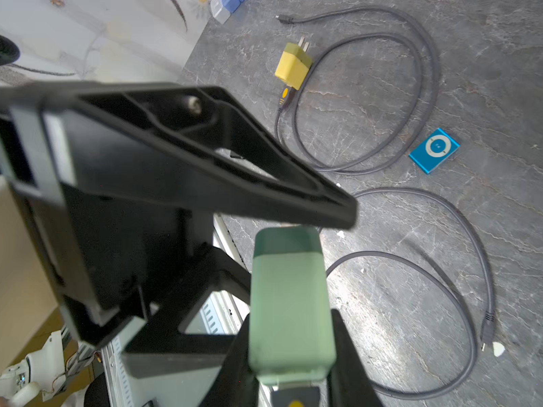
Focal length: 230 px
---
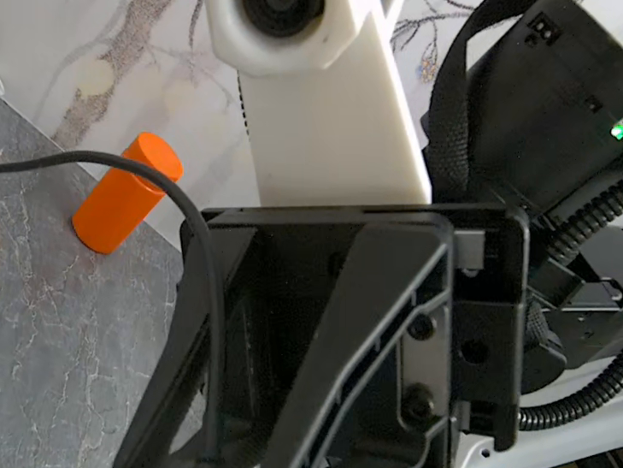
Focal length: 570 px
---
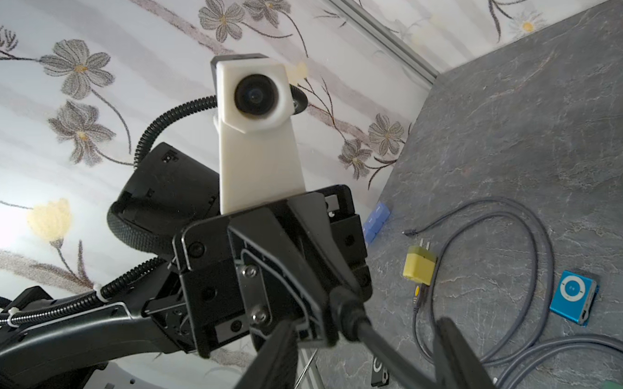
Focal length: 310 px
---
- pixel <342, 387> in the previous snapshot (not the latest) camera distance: 12 cm
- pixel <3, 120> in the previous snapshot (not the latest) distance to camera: 54 cm
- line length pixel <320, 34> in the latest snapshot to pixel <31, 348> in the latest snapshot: 72 cm
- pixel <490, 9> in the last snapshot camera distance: 54 cm
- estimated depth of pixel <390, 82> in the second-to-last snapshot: 14 cm
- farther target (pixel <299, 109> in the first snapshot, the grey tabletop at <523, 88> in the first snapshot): pixel <299, 109> in the first snapshot
